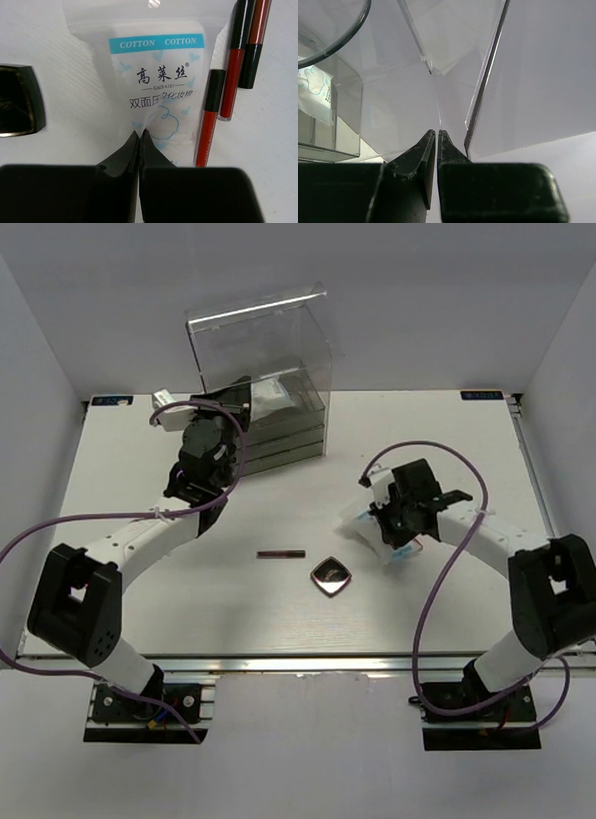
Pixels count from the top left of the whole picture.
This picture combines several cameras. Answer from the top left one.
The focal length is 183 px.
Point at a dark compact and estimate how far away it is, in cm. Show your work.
Location: (18, 100)
Edge pixels: (23, 65), (23, 135)
Apparent size = 135 - 65 = 70 px
Actual size ≈ 6.4 cm
Depth = focal length × actual size / apparent size = 183 × 6.4 / 70 = 16.7 cm
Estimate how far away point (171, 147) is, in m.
0.191
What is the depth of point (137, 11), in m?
0.152
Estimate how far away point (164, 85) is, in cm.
14.2
